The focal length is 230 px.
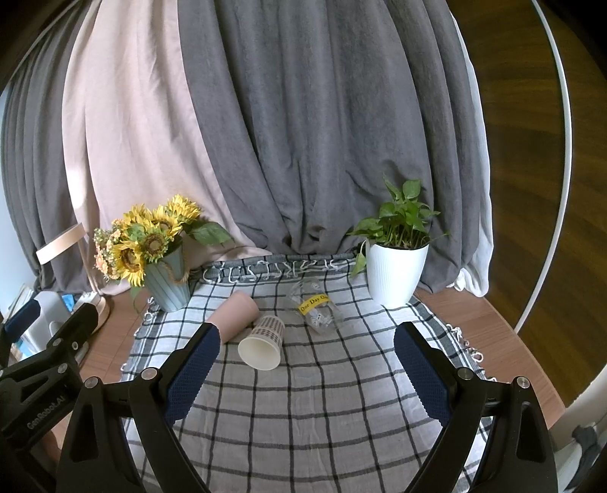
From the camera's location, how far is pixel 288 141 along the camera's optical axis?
496mm

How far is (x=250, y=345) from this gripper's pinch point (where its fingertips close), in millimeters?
276

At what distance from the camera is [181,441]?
24.5 centimetres

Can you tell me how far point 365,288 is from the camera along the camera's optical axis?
1.912 ft

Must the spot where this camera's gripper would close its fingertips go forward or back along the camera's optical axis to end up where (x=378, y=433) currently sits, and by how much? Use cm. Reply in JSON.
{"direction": "forward", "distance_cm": 13.2}

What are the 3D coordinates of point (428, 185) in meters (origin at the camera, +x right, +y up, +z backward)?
(0.284, 0.174, -0.470)

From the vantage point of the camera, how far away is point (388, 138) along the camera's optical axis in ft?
1.488

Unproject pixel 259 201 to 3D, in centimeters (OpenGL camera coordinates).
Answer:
(-11.4, 14.2, -55.1)

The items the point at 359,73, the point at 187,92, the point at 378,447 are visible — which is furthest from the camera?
the point at 187,92

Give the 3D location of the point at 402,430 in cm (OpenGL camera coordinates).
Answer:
(14.3, -25.2, -25.7)

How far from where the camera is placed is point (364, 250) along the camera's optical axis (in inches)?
24.07

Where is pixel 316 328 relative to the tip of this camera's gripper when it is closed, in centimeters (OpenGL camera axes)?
(2.0, -10.4, -34.0)

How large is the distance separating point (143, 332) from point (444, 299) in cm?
76.3

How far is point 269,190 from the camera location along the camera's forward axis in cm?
54.3

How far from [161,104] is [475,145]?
73.1 centimetres

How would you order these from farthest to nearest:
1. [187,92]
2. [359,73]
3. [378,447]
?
1. [187,92]
2. [359,73]
3. [378,447]

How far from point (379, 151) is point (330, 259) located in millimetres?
319

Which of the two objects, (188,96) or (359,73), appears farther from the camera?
(188,96)

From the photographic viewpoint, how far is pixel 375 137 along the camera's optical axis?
0.474 metres

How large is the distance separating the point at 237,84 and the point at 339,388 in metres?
0.650

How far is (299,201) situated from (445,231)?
14.44 inches

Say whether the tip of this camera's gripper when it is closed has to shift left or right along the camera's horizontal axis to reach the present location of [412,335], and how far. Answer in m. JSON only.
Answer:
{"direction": "right", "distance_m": 0.046}

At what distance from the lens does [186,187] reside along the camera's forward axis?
51.6 centimetres

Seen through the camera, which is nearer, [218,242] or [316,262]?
[218,242]

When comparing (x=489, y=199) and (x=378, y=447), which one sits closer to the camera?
(x=378, y=447)

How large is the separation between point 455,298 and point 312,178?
46.9 cm

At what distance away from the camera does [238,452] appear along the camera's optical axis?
24.2cm
